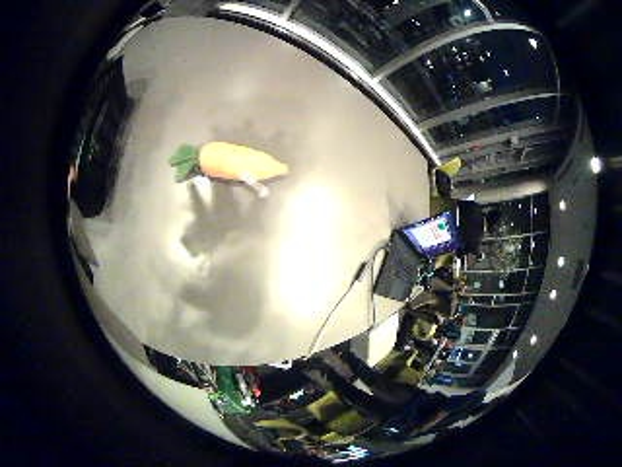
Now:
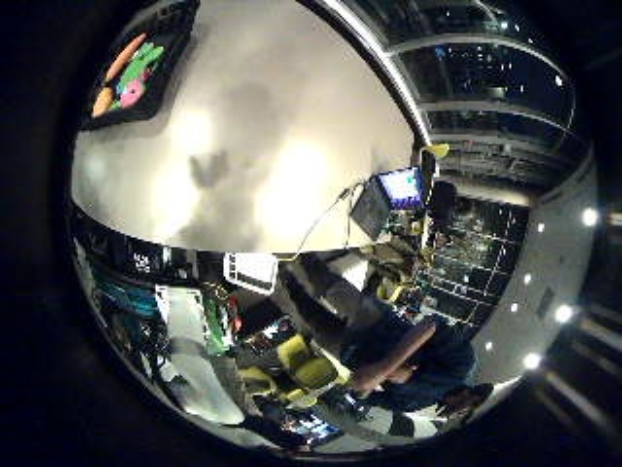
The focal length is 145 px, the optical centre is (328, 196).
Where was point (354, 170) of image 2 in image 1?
[371, 230]
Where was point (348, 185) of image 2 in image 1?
[366, 256]
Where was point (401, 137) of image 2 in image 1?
[416, 171]
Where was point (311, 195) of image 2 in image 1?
[314, 290]
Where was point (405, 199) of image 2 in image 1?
[436, 245]
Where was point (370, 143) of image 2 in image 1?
[383, 190]
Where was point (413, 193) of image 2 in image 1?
[446, 238]
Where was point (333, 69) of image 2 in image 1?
[315, 103]
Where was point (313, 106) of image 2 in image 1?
[294, 163]
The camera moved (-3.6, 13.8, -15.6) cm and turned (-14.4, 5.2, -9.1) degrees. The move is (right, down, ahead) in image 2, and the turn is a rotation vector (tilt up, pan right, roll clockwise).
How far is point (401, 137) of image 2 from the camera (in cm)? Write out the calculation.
Same point in image 1: (416, 171)
Lens distortion: too large to triangulate
Depth ~ 90.7 cm
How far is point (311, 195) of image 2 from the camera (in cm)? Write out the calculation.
Same point in image 1: (314, 290)
Lens distortion: too large to triangulate
Depth ~ 51.0 cm
